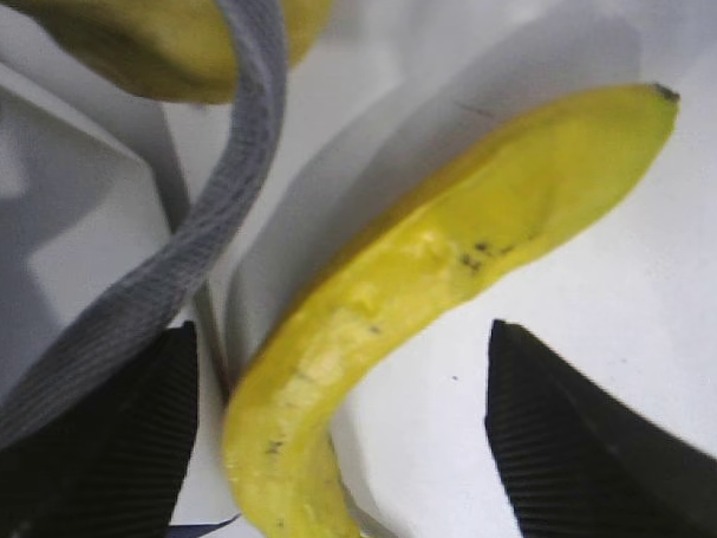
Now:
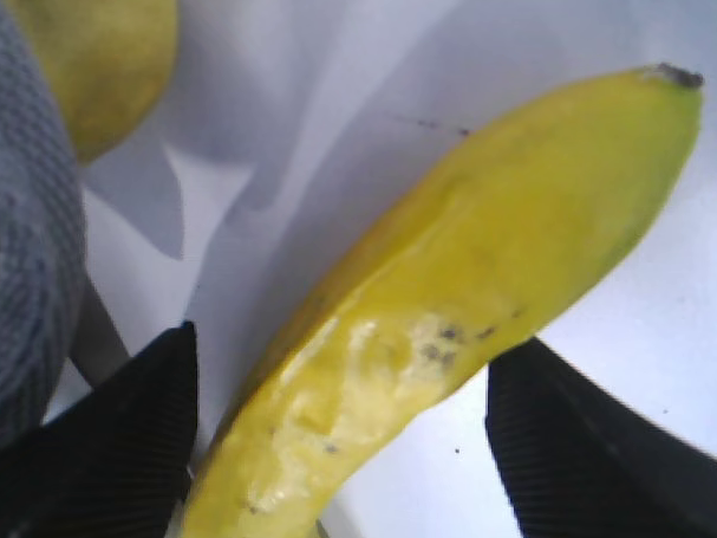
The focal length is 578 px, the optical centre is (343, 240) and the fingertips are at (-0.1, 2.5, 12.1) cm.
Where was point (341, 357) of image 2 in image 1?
[398, 257]
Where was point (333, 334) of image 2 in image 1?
[397, 239]
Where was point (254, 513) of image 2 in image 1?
[302, 379]
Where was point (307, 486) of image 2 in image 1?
[349, 360]
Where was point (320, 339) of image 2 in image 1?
[386, 242]
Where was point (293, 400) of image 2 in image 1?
[354, 288]
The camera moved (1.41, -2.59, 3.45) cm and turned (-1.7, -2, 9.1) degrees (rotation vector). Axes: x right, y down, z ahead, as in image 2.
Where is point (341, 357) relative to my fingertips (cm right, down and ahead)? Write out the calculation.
Match in image 1: (398, 257)
Lens distortion: small
With the camera's turn undone = (398, 257) rotated by (1.7, 2, -9.1) degrees = (419, 229)
Disparity in y = 229 − 357 = -128 px
Pixels from centre = 229 − 240 = -11 px
Depth = (focal length × move down − pixels from centre × move ahead) / disparity = (578 × (-2.59) − (-11) × 3.45) / (-128) = (-1497.02 − (-37.95)) / (-128) = -1459.07 / (-128) = 11.4 cm
Right of the camera = (x − centre x) × depth / focal length = (341 − 343) × 11.4 / 578 = 0.0 cm
Down from the camera = (y − centre y) × depth / focal length = (357 − 240) × 11.4 / 578 = 2.3 cm
From the fingertips = (right, down, depth) − fingertips = (0.0, 2.3, 11.4) − (-0.1, 2.5, 12.1) = (0.1, -0.2, -0.7) cm
Between the fingers? yes
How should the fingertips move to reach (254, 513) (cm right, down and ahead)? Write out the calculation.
Match in image 1: (302, 379)
Lens distortion: small
With the camera's turn undone = (302, 379) rotated by (1.7, 2, -9.1) degrees = (343, 364)
Disparity in y = 364 − 513 = -149 px
Pixels from centre = 364 − 240 = 124 px
Depth = (focal length × move down − pixels from centre × move ahead) / disparity = (578 × (-2.59) − 124 × 3.45) / (-149) = (-1497.02 − 427.8) / (-149) = -1924.82 / (-149) = 12.9 cm
Right of the camera = (x − centre x) × depth / focal length = (254 − 343) × 12.9 / 578 = -2.0 cm
Down from the camera = (y − centre y) × depth / focal length = (513 − 240) × 12.9 / 578 = 6.1 cm
From the fingertips = (right, down, depth) − fingertips = (-2.0, 6.1, 12.9) − (-0.1, 2.5, 12.1) = (-1.9, 3.6, 0.8) cm
Between the fingers? no
